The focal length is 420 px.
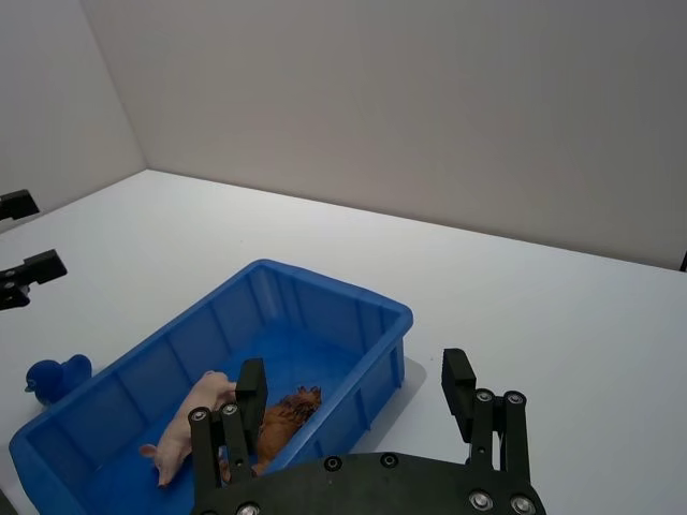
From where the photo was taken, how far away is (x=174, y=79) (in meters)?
0.72

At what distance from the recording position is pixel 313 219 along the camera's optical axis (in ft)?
2.03

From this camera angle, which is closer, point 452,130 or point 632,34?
point 632,34

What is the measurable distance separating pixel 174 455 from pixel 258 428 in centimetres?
19.3

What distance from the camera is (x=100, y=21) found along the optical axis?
75.2 centimetres

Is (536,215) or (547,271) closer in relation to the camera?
(547,271)

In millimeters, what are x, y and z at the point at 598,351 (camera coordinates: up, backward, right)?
(-79, -353, 216)

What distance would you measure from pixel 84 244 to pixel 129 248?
3.88 inches

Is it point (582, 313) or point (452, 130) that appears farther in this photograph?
point (452, 130)

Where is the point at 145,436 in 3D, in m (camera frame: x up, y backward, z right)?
(-0.146, -0.344, -0.161)

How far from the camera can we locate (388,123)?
53.1cm

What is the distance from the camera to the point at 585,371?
338mm

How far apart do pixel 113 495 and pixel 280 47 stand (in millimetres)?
527

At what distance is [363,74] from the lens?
1.687ft

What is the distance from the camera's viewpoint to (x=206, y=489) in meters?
0.12

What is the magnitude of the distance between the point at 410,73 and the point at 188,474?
1.485 ft

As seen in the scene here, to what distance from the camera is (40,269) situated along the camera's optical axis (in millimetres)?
267

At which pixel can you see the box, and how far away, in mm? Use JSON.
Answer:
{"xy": [323, 281], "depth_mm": 372}

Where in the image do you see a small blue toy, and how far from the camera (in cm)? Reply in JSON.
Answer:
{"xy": [48, 378], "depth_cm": 37.2}
